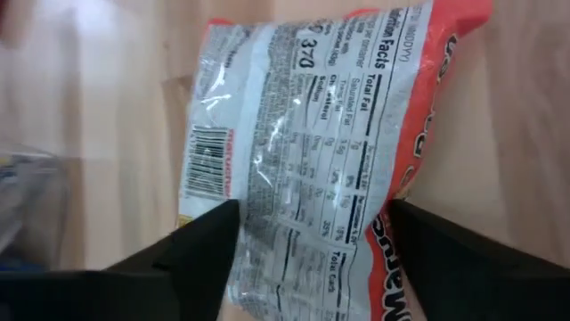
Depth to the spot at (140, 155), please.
20.3 centimetres
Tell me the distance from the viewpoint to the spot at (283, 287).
10.1 centimetres
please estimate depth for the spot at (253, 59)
10.9 centimetres
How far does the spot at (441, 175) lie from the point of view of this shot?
12.1 centimetres
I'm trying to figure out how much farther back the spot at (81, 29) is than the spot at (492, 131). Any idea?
12.4 centimetres
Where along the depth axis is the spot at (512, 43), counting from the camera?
11.1 centimetres
